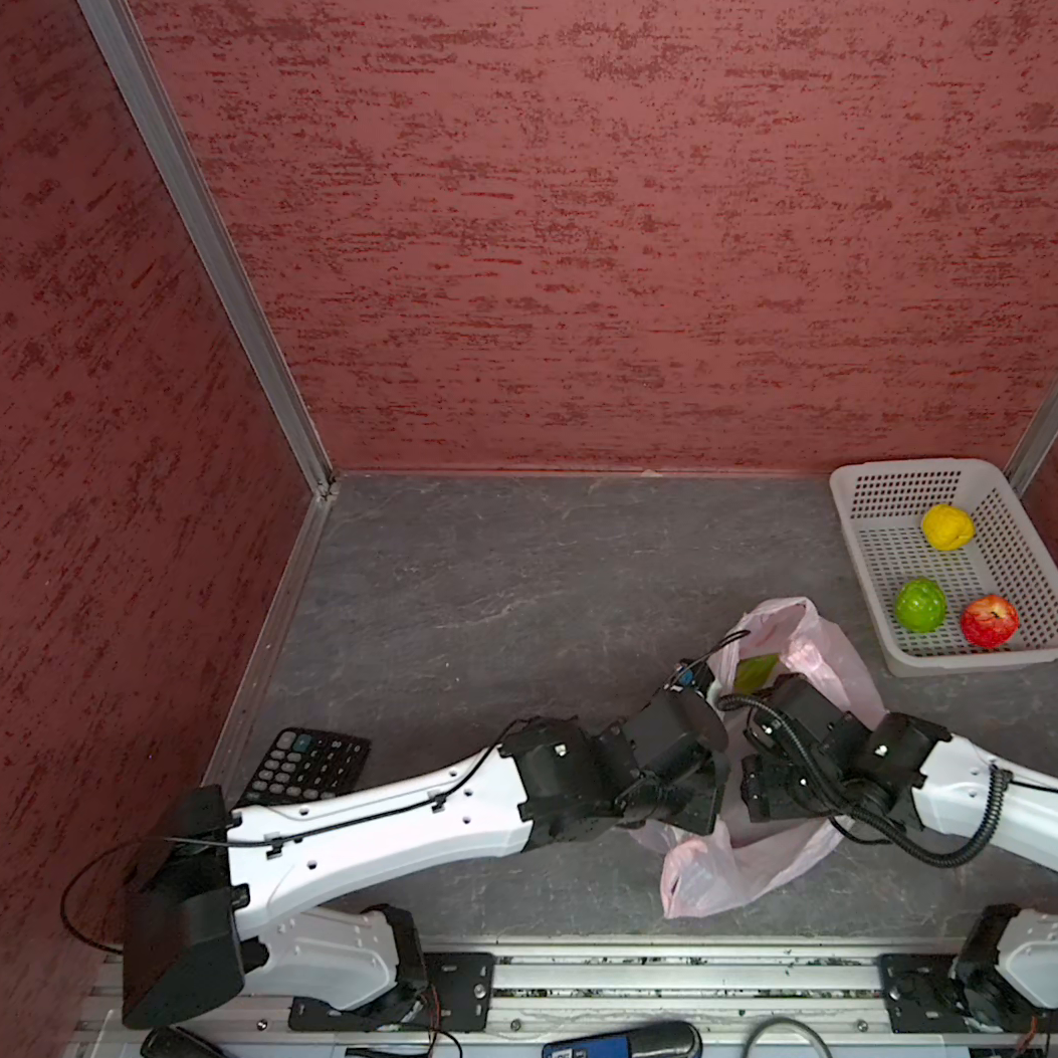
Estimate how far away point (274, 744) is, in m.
0.912
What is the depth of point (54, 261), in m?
0.700
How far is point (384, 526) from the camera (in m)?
1.175
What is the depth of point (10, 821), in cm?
65.1
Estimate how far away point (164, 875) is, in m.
0.455
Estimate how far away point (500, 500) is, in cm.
121.3
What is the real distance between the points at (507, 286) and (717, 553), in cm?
49.8
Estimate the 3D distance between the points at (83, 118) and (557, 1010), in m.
1.031
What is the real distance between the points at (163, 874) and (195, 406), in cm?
66.7
